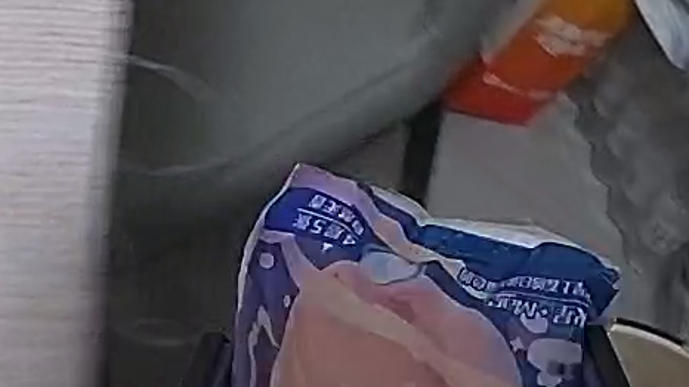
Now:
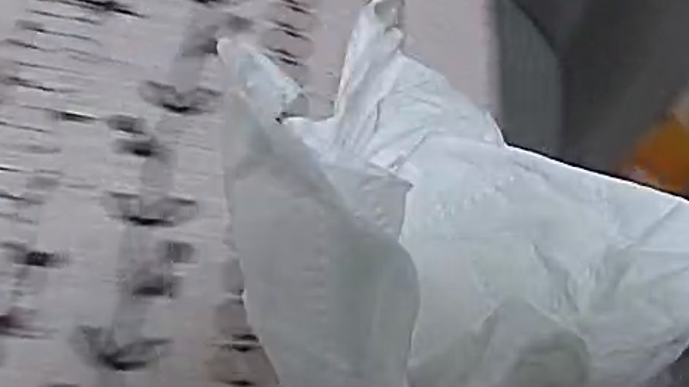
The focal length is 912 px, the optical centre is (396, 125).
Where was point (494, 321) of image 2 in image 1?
moved
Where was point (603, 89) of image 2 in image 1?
out of view
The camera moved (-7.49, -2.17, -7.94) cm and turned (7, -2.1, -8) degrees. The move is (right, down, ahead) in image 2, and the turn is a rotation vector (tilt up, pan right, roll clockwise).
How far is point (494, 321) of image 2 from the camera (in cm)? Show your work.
Match in image 1: it moved, so can't triangulate
Estimated depth ≈ 7.8 cm
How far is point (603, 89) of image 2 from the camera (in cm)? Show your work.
Match in image 1: out of view, so can't triangulate
Estimated depth ≈ 65.6 cm
